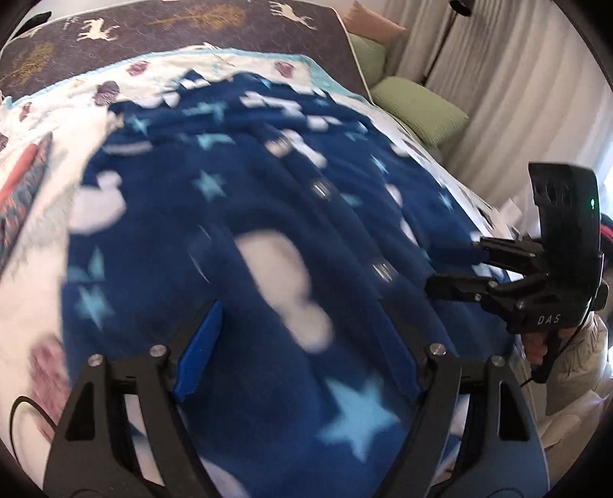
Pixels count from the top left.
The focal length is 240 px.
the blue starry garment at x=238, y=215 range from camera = 14.8 centimetres.
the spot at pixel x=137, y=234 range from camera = 12.3 centimetres.
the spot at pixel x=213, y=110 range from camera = 22.7 centimetres.
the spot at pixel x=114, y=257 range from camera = 11.1 centimetres.
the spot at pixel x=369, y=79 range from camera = 111.9 centimetres.
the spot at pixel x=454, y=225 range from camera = 22.0 centimetres.
